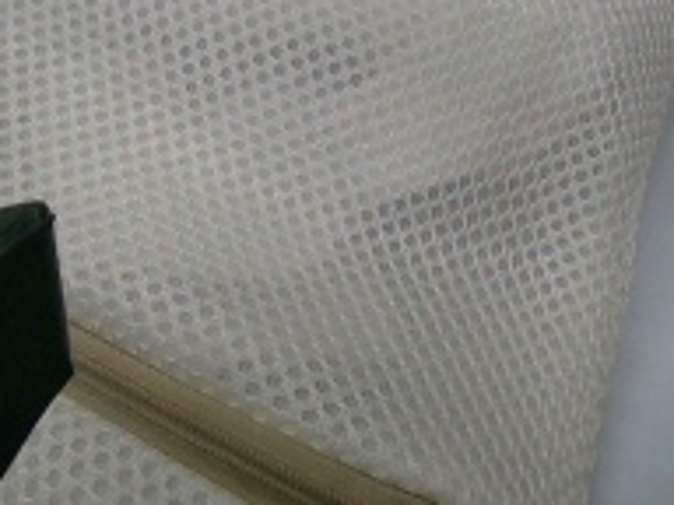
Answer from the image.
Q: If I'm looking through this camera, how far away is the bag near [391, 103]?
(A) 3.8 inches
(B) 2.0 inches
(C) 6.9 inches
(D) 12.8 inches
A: C
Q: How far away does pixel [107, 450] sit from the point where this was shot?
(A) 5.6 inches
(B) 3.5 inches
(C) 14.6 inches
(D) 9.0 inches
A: A
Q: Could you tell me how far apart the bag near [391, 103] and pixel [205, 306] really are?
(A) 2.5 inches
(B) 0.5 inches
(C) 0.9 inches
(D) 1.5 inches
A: A
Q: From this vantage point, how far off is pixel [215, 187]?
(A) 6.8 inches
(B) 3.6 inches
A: A
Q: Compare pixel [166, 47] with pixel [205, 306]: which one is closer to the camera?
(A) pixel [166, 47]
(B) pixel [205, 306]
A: B
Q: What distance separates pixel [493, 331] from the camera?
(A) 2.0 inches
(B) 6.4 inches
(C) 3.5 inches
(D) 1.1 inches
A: B
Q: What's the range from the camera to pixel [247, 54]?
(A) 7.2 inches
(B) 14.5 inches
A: A
